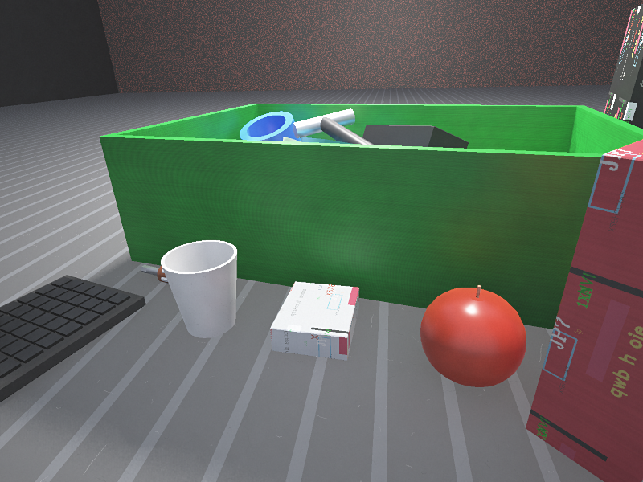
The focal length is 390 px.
What's the distance to the cup at (206,288) from the camera position?
Answer: 0.350 m
What depth does the camera see point (182,215) at?
Answer: 0.475 m
Would you say point (632,317) is behind the box at (317,320), depth-wise, from the camera's view?
Answer: No
